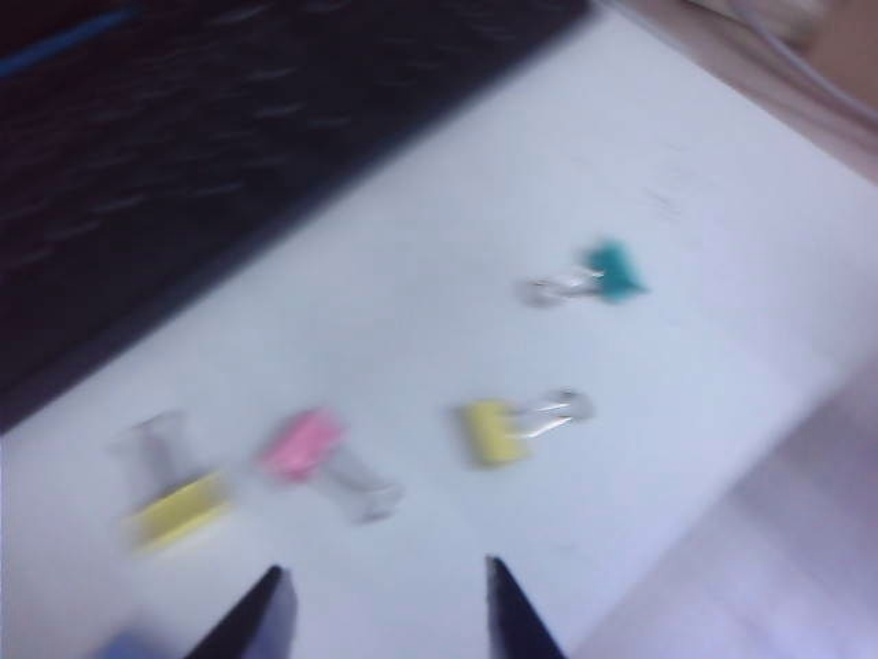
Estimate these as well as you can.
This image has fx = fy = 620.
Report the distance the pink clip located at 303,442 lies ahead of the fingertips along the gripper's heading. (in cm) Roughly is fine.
12 centimetres from the fingertips.

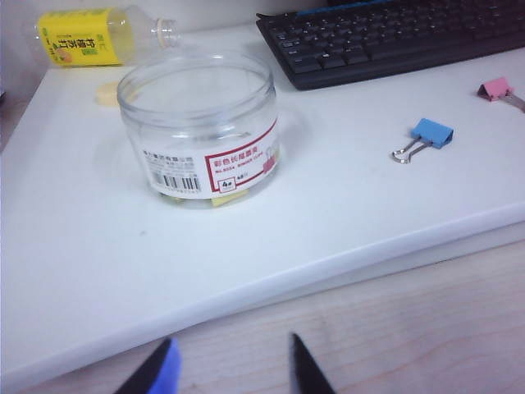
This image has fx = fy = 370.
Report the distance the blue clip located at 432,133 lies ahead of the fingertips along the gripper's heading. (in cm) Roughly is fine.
20 centimetres from the fingertips.

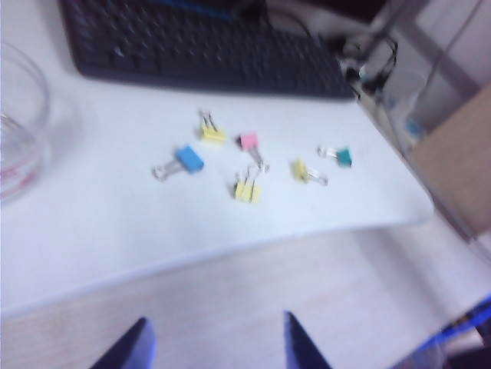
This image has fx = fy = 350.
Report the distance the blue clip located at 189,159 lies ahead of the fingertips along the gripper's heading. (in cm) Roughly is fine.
23 centimetres from the fingertips.

